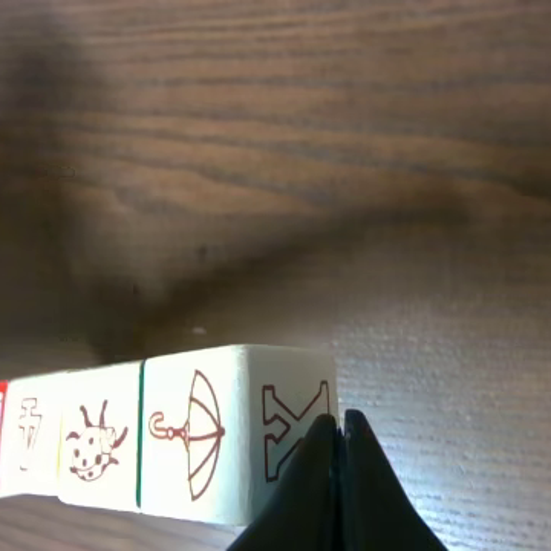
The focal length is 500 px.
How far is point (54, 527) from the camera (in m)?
0.229
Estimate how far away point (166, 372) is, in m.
0.099
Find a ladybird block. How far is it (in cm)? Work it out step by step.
Location: (100, 426)
Edge pixels: (97, 505), (101, 367)
Size in pixels = √((101 − 97)² + (505 − 367)²) = 138 px
Real size ≈ 2.8 cm
Distance from the camera = focal length × real size ÷ size in pixels = 500 × 2.8 ÷ 138 = 10.1 cm
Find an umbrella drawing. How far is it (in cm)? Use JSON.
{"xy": [201, 430], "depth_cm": 8.9}
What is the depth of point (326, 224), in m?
0.206
